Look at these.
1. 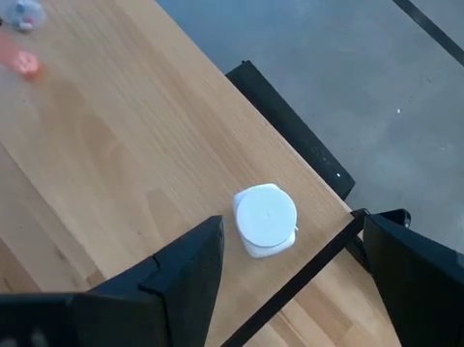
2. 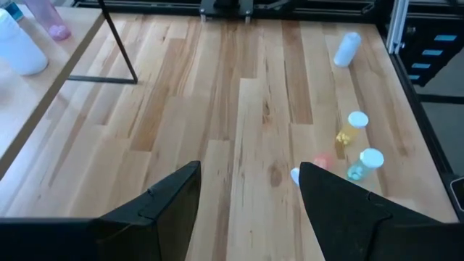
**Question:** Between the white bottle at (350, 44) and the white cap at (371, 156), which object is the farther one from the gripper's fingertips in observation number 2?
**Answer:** the white bottle

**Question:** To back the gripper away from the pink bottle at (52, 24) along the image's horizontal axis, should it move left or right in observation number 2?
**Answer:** right

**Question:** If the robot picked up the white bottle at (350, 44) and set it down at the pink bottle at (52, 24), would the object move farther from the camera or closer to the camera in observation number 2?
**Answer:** closer

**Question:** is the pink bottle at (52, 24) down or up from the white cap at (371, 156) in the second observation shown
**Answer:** up

